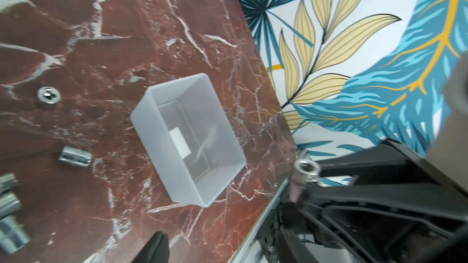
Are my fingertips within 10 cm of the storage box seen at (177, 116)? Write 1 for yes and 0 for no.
0
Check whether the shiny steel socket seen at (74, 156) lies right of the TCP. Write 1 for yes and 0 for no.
0
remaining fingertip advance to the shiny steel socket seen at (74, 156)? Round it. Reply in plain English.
Along the gripper's pointing direction, the shiny steel socket seen at (74, 156) lies ahead of the fingertips by 10 cm.
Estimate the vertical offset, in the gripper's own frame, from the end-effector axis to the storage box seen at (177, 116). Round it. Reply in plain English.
The TCP, moving up or down in gripper coordinates to center on the storage box seen at (177, 116), needs to go 4 cm down.
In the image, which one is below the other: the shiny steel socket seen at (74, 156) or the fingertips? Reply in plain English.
In the image, the fingertips are below the shiny steel socket seen at (74, 156).
